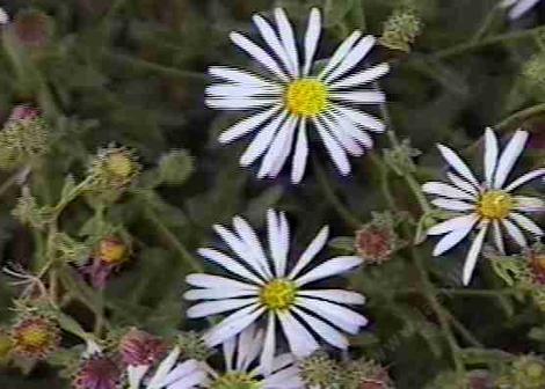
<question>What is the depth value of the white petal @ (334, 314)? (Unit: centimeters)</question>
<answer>35.6</answer>
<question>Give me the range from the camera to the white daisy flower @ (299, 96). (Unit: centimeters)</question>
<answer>37.0</answer>
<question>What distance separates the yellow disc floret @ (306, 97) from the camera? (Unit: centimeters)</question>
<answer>36.9</answer>
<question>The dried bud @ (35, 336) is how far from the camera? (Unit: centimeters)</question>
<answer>34.1</answer>
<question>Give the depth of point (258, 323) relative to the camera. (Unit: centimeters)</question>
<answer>36.2</answer>
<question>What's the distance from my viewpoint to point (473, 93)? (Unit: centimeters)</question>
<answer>38.7</answer>
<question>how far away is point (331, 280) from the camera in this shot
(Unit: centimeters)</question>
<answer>36.9</answer>
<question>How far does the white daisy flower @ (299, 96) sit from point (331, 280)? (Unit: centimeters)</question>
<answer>3.1</answer>
